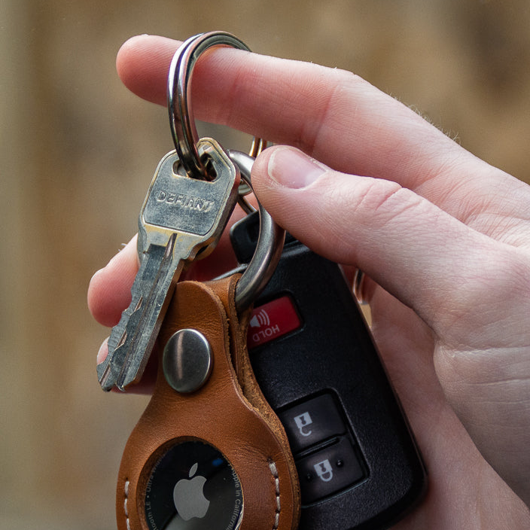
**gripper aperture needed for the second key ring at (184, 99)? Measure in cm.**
Approx. 2.9 cm.

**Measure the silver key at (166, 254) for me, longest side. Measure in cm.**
Approx. 5.5 cm.

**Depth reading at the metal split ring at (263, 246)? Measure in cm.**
Approx. 29.4 cm.

